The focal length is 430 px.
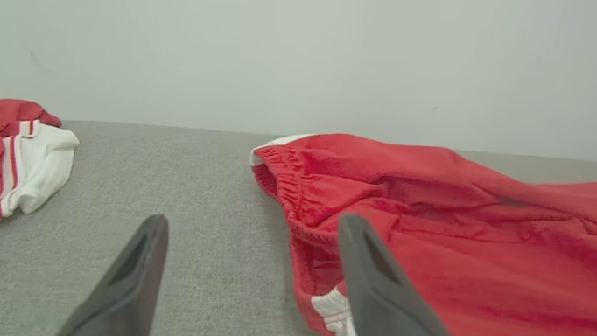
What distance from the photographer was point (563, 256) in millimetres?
277

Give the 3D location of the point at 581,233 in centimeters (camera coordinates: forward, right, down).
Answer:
(28.6, 18.0, 4.2)

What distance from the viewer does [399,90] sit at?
65.1cm

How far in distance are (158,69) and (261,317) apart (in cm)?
47.5

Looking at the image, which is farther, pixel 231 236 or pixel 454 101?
pixel 454 101

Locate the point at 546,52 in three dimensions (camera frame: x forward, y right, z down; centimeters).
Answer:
(64.8, 34.5, -15.8)

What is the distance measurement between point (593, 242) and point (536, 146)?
1.561 ft

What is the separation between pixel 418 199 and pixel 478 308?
90mm

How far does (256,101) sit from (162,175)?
0.308 metres

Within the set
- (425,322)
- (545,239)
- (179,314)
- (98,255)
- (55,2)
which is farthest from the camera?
(55,2)

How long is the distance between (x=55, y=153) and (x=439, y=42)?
0.515 metres

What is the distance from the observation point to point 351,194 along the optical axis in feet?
0.925

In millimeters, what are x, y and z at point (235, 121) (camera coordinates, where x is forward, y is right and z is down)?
(644, -96, -69)

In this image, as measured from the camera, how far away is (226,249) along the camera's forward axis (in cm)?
27.1

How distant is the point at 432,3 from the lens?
0.608m

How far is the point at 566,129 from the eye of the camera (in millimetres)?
698

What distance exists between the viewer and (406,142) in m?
0.685

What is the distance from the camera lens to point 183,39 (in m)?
0.593

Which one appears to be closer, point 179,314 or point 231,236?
point 179,314

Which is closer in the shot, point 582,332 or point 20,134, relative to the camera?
point 582,332

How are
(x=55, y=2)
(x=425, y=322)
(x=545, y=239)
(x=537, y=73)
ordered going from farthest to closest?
(x=537, y=73)
(x=55, y=2)
(x=545, y=239)
(x=425, y=322)

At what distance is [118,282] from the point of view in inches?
3.13

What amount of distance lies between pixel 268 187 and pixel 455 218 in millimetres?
137
